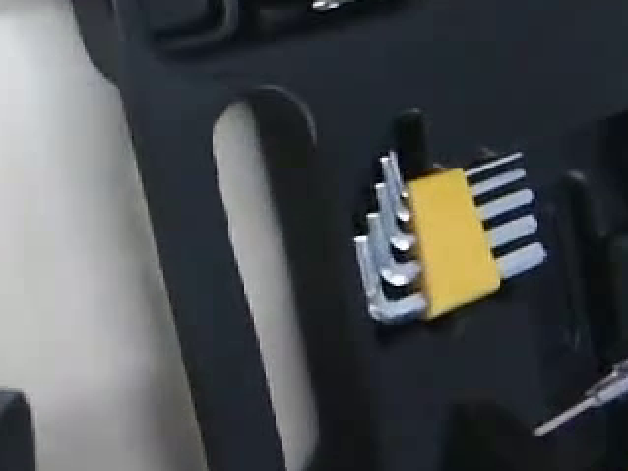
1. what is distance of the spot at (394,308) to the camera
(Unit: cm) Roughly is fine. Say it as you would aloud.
twenty-three centimetres
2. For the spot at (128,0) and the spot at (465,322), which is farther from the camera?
the spot at (465,322)
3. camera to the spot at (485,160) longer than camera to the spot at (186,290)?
yes
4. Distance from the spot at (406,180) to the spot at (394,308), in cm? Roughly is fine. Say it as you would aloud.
three centimetres
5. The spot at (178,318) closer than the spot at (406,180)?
yes
